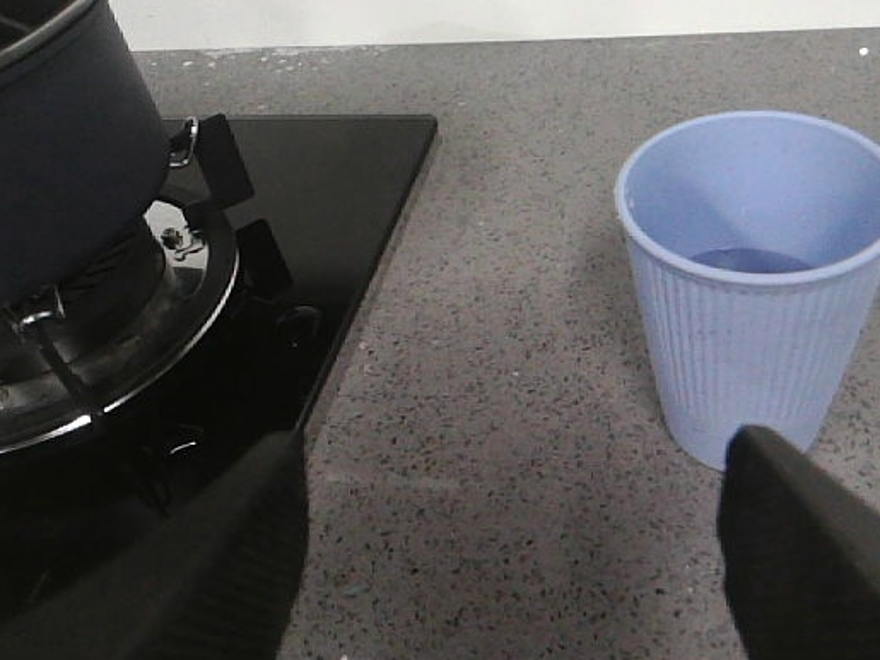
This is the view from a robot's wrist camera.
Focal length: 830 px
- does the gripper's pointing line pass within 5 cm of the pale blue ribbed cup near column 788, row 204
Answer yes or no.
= no
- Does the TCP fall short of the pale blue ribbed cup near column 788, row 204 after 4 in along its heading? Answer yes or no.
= yes
